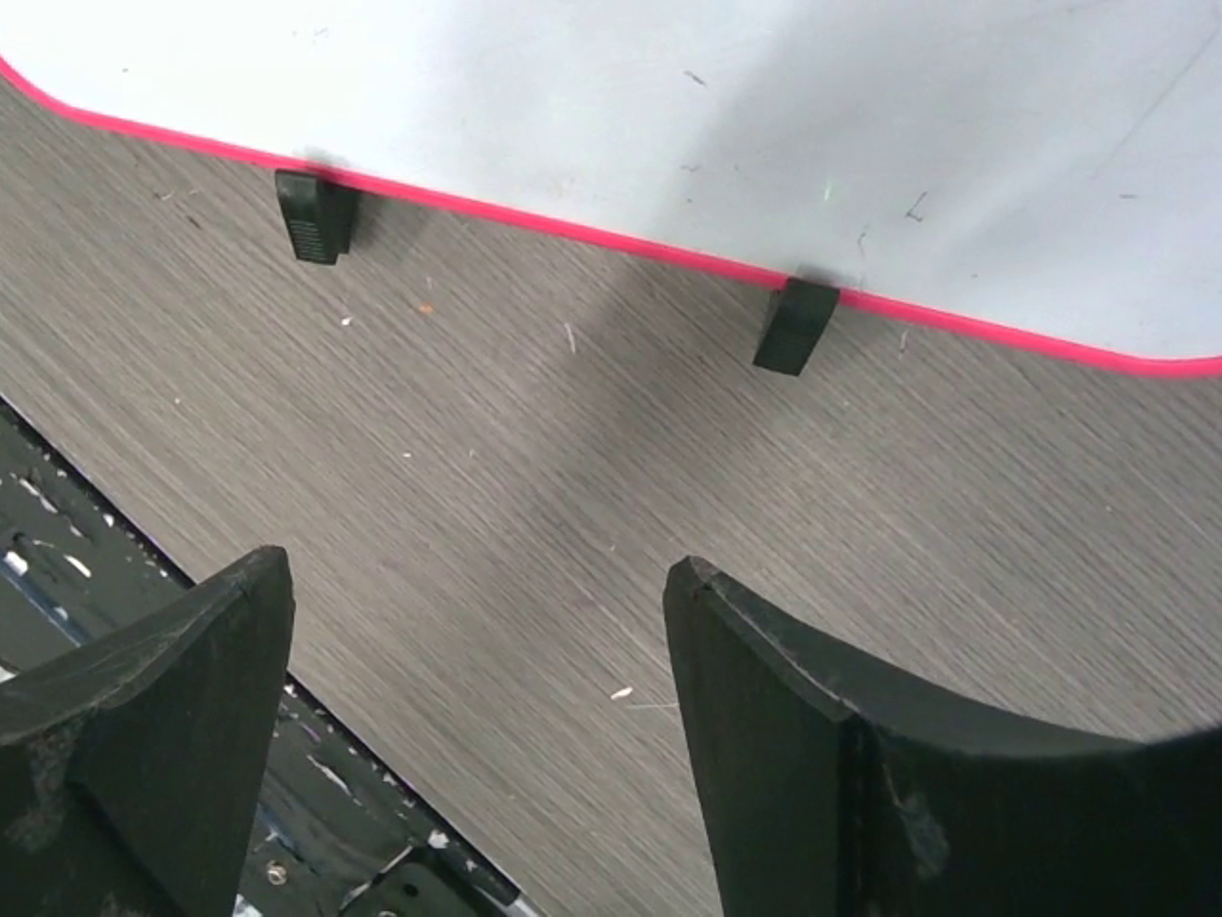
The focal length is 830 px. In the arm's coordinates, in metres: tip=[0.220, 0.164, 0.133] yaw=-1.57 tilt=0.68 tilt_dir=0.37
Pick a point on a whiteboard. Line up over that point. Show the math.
Whiteboard: at (1024, 163)
Spot straight below the gripper: (591, 434)
Gap right in the picture ≈ 0.093 m
Gap up in the picture ≈ 0.073 m
Picture right, in the arm's axes = (cos(yaw), sin(yaw)) = (cos(-1.57), sin(-1.57)) = (0.001, -1.000)
Picture up, in the arm's axes = (-sin(yaw), cos(yaw)) = (1.000, 0.001)
Move = gap right × picture right + gap up × picture up = 0.093 × (0.001, -1.000) + 0.073 × (1.000, 0.001) = (0.073, -0.093) m
Target = tip + move = (0.220, 0.164) + (0.073, -0.093) = (0.293, 0.071) m
Distance to move = √(0.073² + (-0.093)²) = 0.118 m
Lined up already (within 0.02 m)? 0.118 ≥ 0.02, so no
